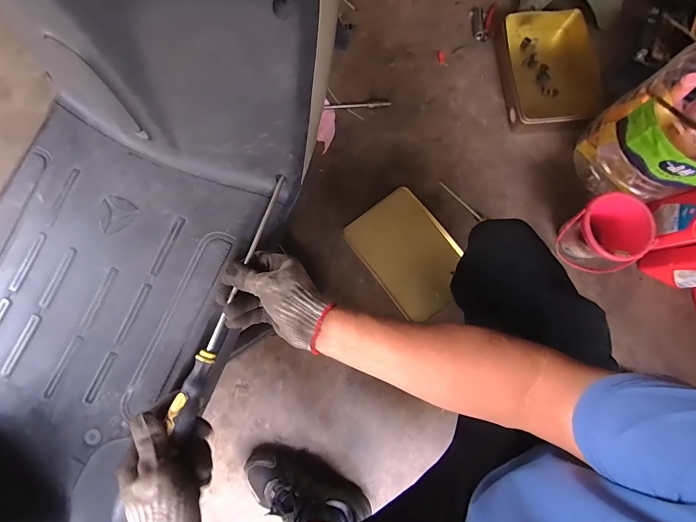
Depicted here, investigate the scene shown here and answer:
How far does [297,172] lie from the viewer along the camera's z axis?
1.355 feet

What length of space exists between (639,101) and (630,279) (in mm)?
426

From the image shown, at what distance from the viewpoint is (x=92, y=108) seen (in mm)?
436

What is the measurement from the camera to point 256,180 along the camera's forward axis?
41.6 cm

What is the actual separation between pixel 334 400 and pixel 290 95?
0.691m

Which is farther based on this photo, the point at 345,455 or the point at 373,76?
the point at 373,76

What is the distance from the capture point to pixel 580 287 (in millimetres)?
850

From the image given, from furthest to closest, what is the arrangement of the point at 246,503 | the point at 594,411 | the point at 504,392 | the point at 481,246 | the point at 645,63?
the point at 645,63, the point at 246,503, the point at 481,246, the point at 504,392, the point at 594,411

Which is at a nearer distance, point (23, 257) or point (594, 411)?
point (594, 411)

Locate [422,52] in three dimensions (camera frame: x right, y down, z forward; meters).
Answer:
(0.208, -0.581, 0.931)

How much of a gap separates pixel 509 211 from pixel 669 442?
0.734 m

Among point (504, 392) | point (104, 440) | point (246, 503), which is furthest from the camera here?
point (246, 503)

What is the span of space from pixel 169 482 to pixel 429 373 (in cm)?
27.1

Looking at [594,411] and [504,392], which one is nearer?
[594,411]

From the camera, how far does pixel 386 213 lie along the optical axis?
2.784 ft

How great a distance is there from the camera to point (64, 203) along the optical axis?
0.434 metres

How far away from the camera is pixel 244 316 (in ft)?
1.292

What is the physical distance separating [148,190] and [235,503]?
0.733 metres

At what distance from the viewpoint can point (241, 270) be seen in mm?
376

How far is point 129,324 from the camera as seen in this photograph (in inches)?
16.46

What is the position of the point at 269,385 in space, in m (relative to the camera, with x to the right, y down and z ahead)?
(-0.188, 0.297, 0.800)

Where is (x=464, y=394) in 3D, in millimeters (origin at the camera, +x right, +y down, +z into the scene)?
(116, 133, 332)

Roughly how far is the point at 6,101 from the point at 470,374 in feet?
4.414
